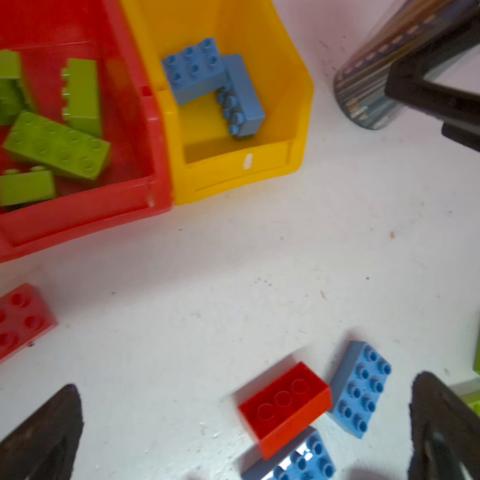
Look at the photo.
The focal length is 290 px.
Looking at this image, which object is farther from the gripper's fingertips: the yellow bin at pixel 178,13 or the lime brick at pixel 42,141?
The yellow bin.

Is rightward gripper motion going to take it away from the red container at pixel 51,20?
Yes.

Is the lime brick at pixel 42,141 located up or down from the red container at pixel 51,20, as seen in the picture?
Down.

